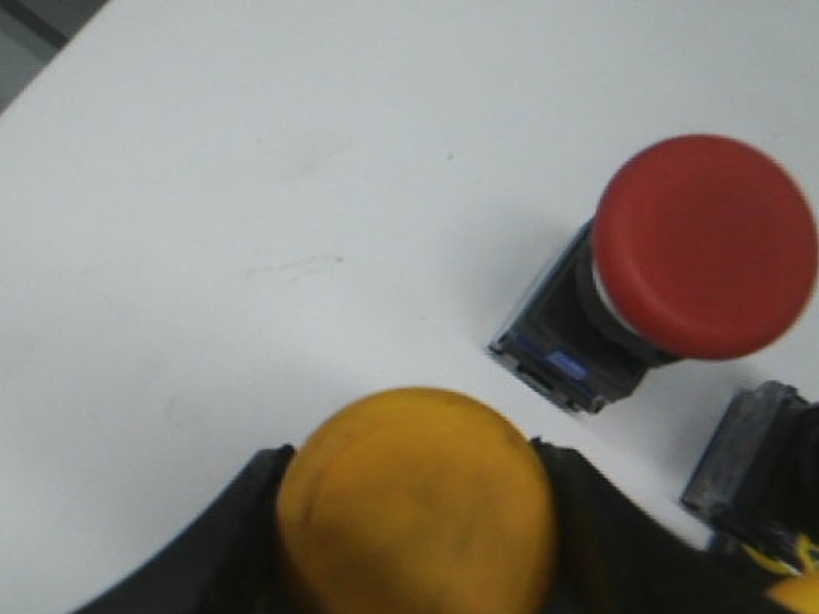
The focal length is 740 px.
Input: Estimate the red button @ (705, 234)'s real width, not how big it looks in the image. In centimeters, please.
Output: 3.8 cm
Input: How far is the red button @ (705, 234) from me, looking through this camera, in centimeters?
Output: 12.2 cm
